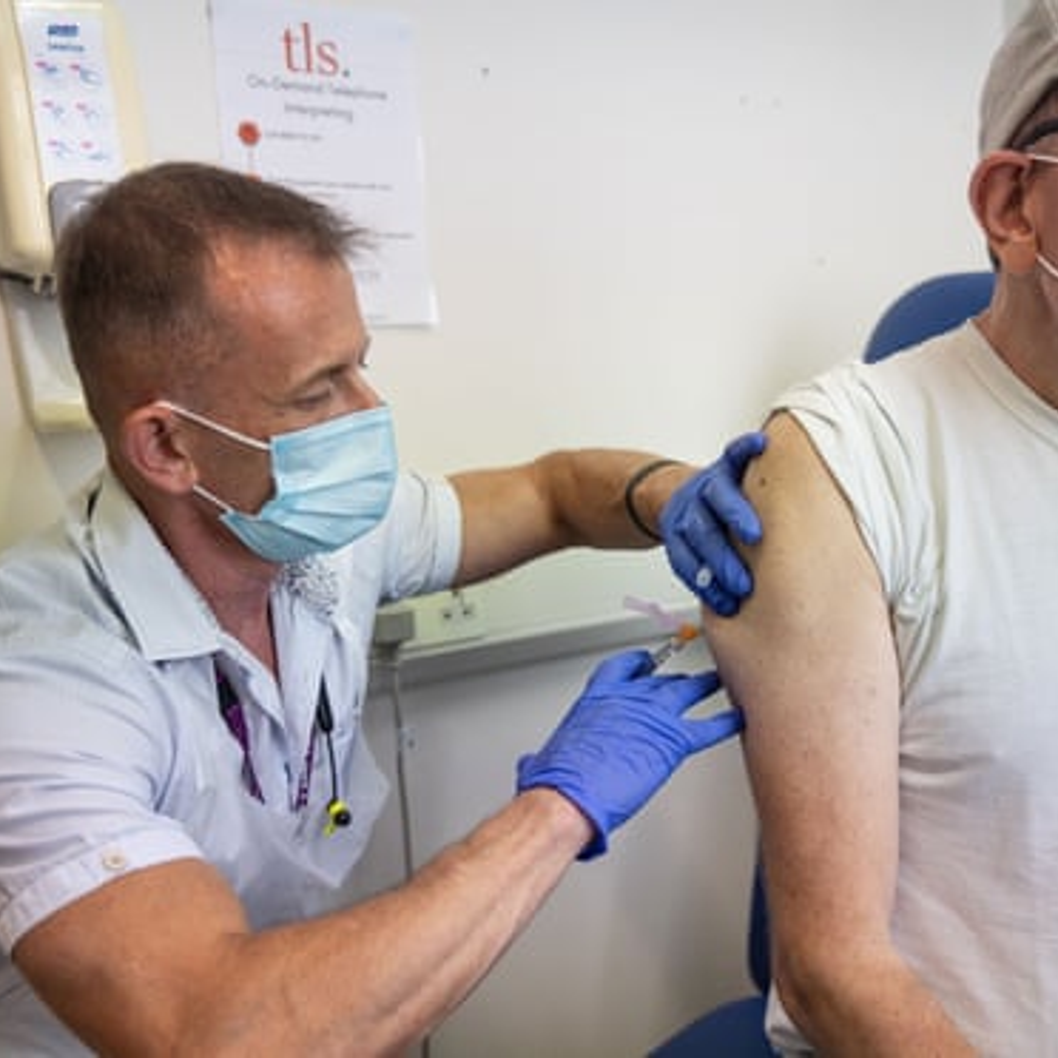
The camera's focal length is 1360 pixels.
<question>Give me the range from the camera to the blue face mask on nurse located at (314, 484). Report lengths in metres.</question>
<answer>roughly 0.883 m</answer>
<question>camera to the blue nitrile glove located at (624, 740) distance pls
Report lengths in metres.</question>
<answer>roughly 0.851 m</answer>
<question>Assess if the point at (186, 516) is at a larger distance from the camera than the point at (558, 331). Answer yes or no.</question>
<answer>no</answer>
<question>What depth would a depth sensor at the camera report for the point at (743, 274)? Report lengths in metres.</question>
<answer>roughly 1.335 m</answer>
